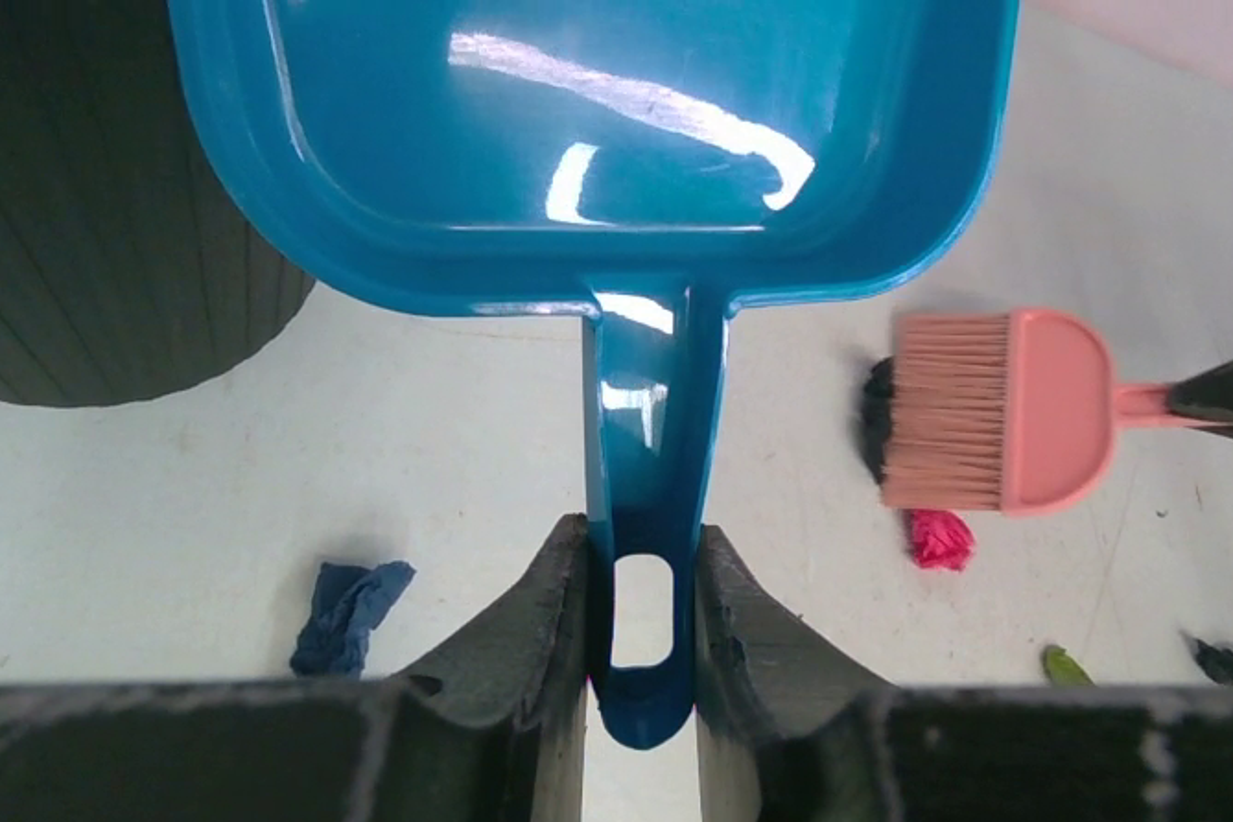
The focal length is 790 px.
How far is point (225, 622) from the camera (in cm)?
29.0
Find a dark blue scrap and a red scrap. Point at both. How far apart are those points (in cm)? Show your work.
Dark blue scrap: at (347, 614), depth ≈ 28.9 cm
Red scrap: at (939, 539), depth ≈ 42.4 cm
Gap across the image ≈ 26.4 cm
Depth gap = 42.4 - 28.9 = 13.5 cm
Total distance = sqrt(gap across the image^2 + depth gap^2) = sqrt(26.4^2 + 13.5^2) = 29.7 cm
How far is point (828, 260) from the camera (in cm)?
13.2
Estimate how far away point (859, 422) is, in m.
0.44
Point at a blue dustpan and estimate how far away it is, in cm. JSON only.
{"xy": [612, 129], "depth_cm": 12.7}
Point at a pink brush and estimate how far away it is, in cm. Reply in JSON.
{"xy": [999, 406], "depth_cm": 40.7}
